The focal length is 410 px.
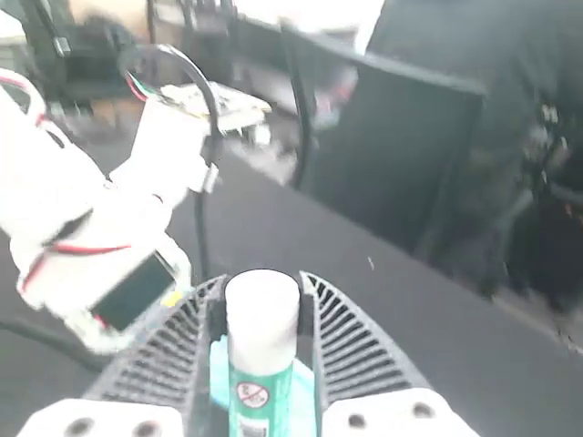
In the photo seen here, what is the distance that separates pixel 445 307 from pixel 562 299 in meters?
1.067

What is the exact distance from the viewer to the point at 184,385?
8.3 cm

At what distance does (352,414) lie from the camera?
0.074 meters

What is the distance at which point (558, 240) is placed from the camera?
3.911 ft

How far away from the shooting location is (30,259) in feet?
0.515

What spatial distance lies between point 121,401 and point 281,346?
0.052 m

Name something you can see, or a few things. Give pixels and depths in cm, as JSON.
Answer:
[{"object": "white-capped glue stick", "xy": [261, 364], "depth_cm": 12.2}]

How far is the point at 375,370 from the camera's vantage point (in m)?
0.086

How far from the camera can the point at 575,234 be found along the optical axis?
1160 mm

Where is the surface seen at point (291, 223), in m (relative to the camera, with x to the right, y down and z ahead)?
(0.007, 0.014, 0.549)

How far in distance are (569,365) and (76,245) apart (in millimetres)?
462

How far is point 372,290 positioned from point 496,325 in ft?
0.439

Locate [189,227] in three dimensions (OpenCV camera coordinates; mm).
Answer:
(-121, 18, 517)

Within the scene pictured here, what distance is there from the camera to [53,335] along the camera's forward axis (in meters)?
0.370

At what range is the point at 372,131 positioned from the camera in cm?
71.6

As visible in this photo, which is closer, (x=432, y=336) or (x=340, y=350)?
(x=340, y=350)

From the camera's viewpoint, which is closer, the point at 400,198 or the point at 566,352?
the point at 566,352

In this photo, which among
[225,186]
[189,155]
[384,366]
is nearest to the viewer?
[384,366]
